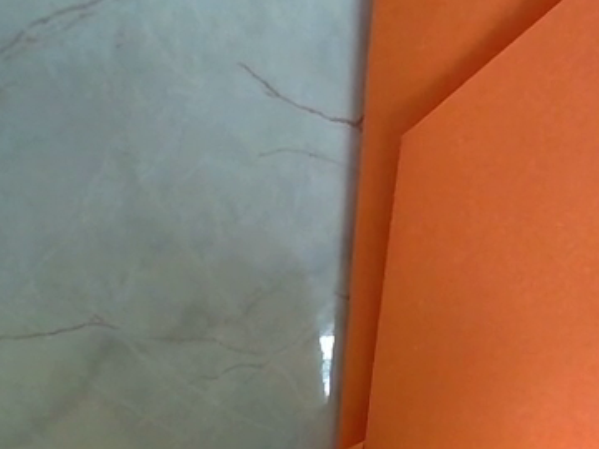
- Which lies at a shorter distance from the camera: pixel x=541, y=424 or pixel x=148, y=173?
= pixel x=148, y=173
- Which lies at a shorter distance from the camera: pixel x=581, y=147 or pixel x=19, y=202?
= pixel x=19, y=202
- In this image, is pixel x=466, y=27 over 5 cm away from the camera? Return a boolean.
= True
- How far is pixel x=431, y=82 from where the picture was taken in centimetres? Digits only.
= 8.4
